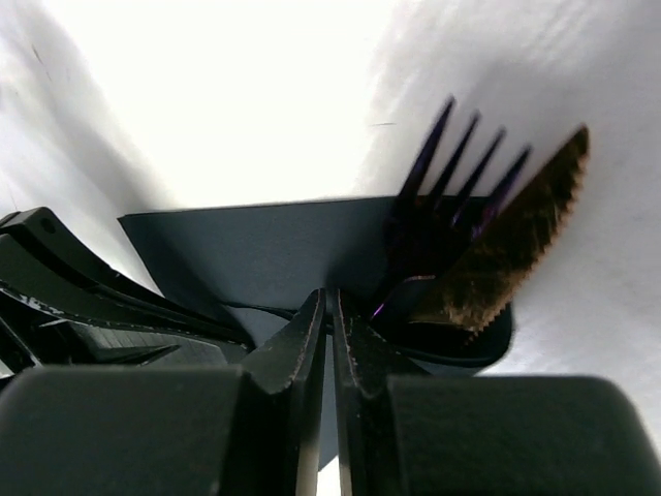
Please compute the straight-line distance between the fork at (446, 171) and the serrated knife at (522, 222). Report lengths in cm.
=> 2.4 centimetres.
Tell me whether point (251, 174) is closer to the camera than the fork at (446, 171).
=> No.
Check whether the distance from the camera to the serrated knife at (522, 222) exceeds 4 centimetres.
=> Yes.
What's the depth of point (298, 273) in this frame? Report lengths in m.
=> 0.168 metres.
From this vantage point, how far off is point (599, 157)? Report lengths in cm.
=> 9.2 centimetres.
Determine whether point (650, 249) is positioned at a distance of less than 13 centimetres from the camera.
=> Yes.
